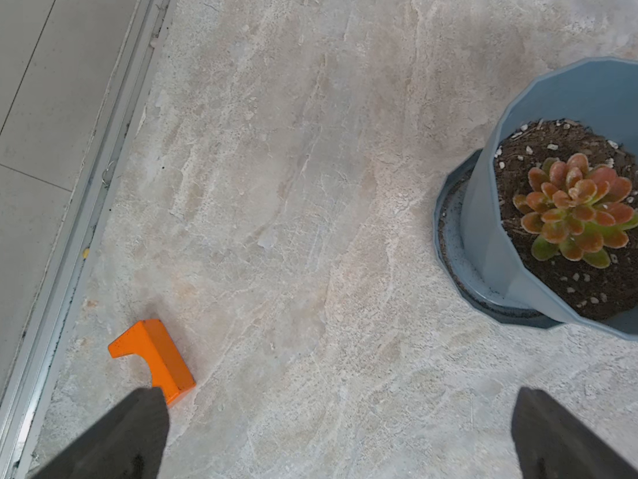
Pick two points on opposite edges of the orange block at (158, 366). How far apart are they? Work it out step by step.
Actual size ≈ 6.0 cm
Edge pixels: (128, 329), (182, 396)
Size in pixels = √((182 - 128)² + (396 - 329)²) = 86 px
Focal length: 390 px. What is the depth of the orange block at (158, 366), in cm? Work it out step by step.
Distance = focal length · actual size / size in pixels = 390 · 6.0 / 86 = 27.2 cm
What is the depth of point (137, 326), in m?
0.281
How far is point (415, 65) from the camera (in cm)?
35.9
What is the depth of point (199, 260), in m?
0.323
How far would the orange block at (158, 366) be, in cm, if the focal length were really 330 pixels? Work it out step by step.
Distance = focal length · actual size / size in pixels = 330 · 6.0 / 86 = 23.0 cm
